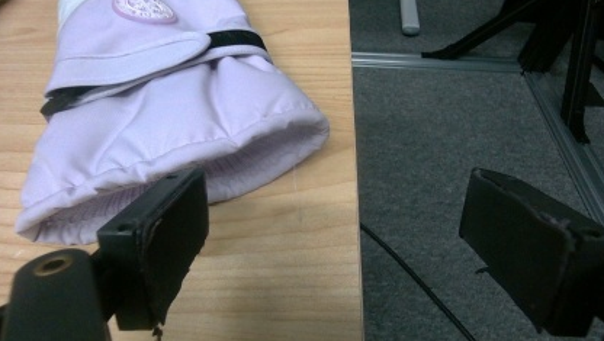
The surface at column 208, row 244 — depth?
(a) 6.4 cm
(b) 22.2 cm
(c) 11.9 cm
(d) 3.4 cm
c

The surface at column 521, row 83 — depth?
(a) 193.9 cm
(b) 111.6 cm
b

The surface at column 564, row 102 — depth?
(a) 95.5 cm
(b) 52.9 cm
a

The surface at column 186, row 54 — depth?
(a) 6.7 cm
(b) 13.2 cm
b

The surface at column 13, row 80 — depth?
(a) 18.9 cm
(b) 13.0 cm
a

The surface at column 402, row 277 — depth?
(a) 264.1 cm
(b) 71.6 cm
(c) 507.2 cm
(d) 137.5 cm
b

